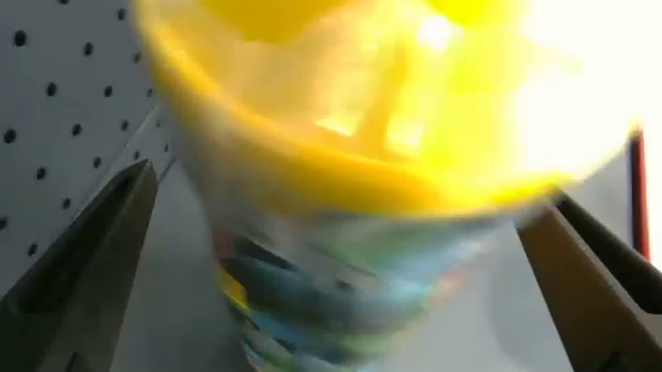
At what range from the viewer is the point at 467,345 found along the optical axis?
0.240 meters

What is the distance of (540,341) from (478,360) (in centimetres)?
3.6

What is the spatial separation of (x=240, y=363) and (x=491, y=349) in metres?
0.132

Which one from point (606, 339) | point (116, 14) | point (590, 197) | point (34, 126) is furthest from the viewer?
point (590, 197)

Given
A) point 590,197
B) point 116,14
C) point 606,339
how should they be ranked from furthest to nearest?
point 590,197, point 116,14, point 606,339

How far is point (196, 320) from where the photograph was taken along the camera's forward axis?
9.35 inches

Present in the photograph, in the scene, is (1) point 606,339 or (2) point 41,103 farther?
(2) point 41,103

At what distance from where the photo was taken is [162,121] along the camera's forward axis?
0.878ft

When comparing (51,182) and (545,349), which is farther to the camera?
(545,349)

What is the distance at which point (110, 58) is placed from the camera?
20.9 cm

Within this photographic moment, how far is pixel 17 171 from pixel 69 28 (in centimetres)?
6.3

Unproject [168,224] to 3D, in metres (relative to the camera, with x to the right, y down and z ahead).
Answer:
(-0.099, 0.024, 0.266)

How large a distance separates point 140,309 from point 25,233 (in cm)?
7.7

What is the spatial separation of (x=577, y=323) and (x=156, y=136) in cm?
23.7

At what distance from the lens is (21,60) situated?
0.161m

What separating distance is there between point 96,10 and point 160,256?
134 mm

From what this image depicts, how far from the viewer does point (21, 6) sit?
0.512 feet

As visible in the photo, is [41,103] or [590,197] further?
[590,197]

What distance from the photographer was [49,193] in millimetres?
192

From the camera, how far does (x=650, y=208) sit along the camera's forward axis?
0.302m

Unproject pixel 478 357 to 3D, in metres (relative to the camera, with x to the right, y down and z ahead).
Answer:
(0.076, 0.090, 0.237)

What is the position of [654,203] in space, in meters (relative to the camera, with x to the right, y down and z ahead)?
(0.210, 0.011, 0.306)

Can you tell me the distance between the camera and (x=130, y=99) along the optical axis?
0.762ft
